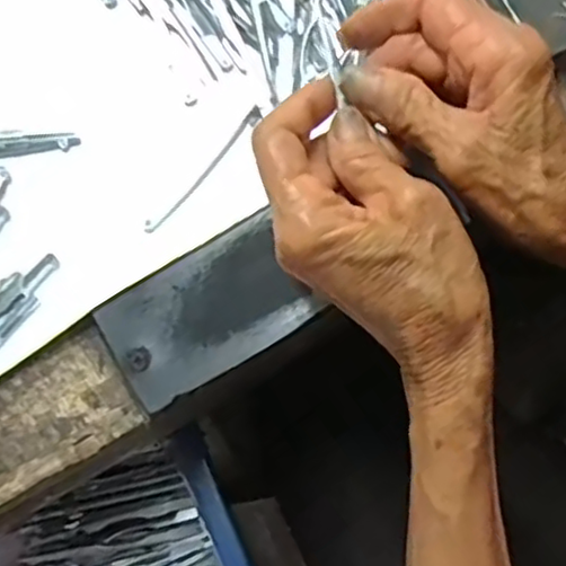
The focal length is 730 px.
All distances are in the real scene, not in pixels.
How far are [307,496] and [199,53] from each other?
1.116 ft

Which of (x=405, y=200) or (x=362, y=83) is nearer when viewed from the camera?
(x=405, y=200)

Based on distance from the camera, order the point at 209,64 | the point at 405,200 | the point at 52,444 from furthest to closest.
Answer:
the point at 209,64 → the point at 52,444 → the point at 405,200

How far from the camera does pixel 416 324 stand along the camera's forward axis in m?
0.247

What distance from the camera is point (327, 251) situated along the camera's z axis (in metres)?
0.243

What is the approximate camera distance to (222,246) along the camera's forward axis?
0.332m

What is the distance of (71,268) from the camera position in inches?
13.61

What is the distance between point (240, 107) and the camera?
358mm

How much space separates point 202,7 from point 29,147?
0.107 metres

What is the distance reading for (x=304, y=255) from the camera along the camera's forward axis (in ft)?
0.807

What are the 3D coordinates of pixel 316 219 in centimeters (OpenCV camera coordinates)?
(1.1, -2.1, 24.4)

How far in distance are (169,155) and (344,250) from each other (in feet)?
0.487

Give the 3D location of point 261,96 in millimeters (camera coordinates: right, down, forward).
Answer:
(-10, -89, 356)

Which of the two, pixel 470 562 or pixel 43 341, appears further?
pixel 43 341

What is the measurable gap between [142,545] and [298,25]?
0.307 metres

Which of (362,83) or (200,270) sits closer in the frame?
(362,83)

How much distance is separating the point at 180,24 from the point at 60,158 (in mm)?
88

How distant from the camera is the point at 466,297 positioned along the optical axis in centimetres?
24.5

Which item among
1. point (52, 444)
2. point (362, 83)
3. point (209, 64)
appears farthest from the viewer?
point (209, 64)

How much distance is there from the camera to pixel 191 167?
355 millimetres

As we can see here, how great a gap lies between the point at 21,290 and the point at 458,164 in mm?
204

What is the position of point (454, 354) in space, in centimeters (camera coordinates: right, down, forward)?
(6.0, 2.5, 24.8)

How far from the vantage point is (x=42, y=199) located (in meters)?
0.361
